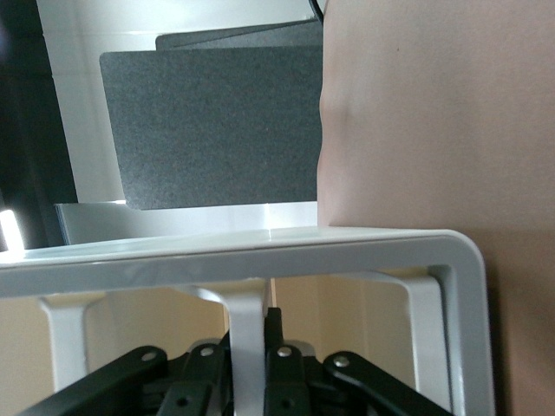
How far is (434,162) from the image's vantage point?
16.6 centimetres

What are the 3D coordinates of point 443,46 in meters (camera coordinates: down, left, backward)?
(-0.076, -0.075, -0.153)

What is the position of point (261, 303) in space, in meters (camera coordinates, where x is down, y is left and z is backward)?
(0.032, 0.007, -0.118)

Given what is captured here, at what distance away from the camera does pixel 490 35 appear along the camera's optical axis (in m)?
0.121

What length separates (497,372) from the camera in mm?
126

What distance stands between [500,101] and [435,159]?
49 mm

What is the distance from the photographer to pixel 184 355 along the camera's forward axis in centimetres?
11.5

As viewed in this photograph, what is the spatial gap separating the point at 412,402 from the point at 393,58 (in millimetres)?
196

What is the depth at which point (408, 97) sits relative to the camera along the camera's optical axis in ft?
0.633

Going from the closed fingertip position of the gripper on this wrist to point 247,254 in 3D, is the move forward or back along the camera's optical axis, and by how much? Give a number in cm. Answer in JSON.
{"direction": "back", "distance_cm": 4.9}

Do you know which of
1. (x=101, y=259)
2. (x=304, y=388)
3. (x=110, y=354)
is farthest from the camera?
(x=110, y=354)

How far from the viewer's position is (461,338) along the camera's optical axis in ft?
0.393

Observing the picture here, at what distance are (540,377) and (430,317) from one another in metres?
0.035

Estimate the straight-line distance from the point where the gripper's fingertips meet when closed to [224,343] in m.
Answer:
0.044

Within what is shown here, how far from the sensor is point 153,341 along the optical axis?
17.1 centimetres

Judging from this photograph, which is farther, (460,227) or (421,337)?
(460,227)

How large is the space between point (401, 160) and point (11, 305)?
0.219 metres

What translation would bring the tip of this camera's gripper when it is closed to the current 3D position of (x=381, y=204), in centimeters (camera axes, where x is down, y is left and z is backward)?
(-6.7, -8.4, -8.1)

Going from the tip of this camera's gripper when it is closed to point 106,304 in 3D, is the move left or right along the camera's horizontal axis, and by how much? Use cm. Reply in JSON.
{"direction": "left", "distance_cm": 5.9}

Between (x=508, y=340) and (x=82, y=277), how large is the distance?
0.497 ft

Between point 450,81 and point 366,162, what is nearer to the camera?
point 450,81

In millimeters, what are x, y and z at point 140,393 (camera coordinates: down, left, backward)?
(54, 42, -100)

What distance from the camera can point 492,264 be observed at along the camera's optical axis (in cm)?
12.5

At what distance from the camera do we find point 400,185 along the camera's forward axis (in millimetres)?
210

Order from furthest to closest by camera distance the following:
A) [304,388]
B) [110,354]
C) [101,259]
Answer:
[110,354]
[101,259]
[304,388]

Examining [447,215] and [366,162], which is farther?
[366,162]

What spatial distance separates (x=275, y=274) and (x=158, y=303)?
91 mm
